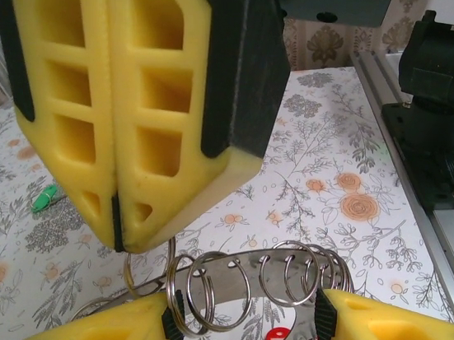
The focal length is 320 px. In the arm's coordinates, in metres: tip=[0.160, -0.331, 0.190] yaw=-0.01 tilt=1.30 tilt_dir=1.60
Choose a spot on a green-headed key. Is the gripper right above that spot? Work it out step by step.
Green-headed key: pixel (45, 199)
Going straight down, the gripper lands at: (249, 304)
Gap right in the picture ≈ -0.280 m
Gap up in the picture ≈ 0.247 m
Picture right, in the arm's axes = (cos(yaw), sin(yaw)) = (cos(-0.01), sin(-0.01)) = (1.000, -0.010)
Picture up, in the arm's axes = (-sin(yaw), cos(yaw)) = (0.010, 1.000)
Move = gap right × picture right + gap up × picture up = -0.280 × (1.000, -0.010) + 0.247 × (0.010, 1.000) = (-0.278, 0.250) m
Goal = tip + move = (0.160, -0.331) + (-0.278, 0.250) = (-0.118, -0.081) m
Distance to move = √((-0.278)² + 0.250²) = 0.374 m
Lined up (within 0.02 m)? 0.374 ≥ 0.02, so no
